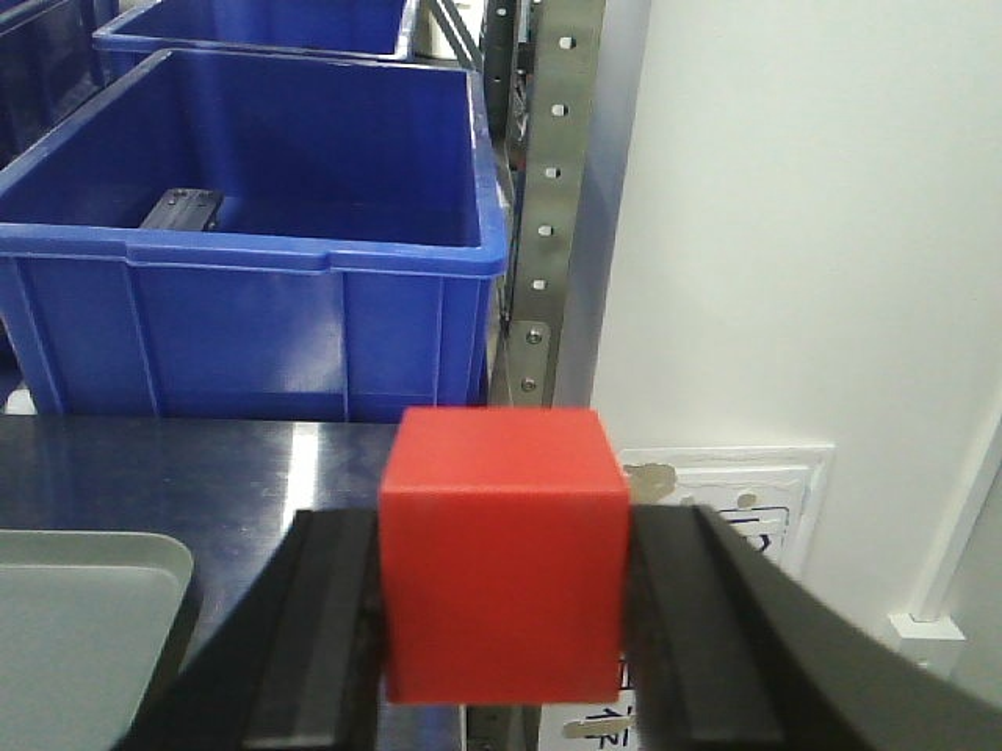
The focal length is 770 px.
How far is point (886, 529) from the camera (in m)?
0.952
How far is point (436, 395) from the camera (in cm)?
56.5
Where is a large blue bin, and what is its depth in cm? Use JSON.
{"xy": [50, 69], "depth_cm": 103.6}
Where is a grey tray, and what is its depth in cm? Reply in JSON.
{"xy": [88, 598], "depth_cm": 38.8}
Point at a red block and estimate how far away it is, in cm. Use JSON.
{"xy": [506, 501], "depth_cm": 9.6}
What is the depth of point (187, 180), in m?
0.880
